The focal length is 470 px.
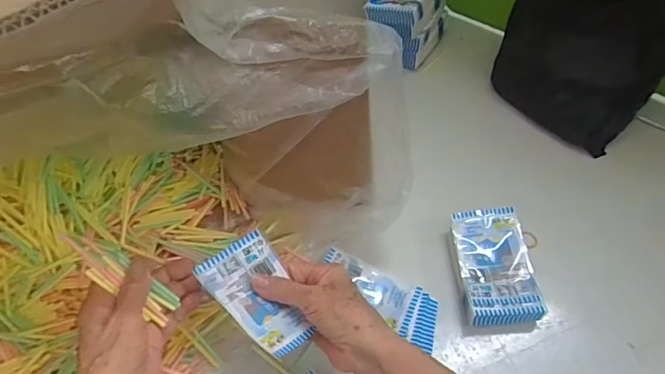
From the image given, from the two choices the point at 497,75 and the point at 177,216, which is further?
the point at 497,75

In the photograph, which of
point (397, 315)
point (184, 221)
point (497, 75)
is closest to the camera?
point (397, 315)

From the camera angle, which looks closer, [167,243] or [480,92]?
[167,243]

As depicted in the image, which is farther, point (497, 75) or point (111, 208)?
point (497, 75)

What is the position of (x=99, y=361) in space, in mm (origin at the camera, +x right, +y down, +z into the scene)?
(-158, 119, 321)

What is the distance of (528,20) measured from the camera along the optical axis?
56.6cm

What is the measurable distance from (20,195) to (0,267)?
0.239ft

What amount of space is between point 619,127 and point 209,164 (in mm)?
470

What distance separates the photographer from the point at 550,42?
555 mm

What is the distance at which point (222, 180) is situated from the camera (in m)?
0.53

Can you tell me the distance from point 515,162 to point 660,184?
0.21m

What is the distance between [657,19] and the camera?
49.5 centimetres

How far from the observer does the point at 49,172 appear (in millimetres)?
478

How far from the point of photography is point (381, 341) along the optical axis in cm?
35.9

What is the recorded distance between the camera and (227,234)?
528mm

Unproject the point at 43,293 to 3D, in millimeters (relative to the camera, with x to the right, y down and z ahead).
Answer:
(-285, 105, 468)

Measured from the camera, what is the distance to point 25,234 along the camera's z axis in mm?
476

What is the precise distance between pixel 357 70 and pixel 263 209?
0.23m

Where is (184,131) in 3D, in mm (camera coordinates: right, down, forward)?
(-103, -39, 328)

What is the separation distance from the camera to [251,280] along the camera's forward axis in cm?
40.7

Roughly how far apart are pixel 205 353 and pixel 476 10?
2.083 feet

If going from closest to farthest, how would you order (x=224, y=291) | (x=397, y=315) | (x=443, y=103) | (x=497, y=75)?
(x=224, y=291) → (x=397, y=315) → (x=497, y=75) → (x=443, y=103)

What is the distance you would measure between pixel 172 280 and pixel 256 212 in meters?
0.14
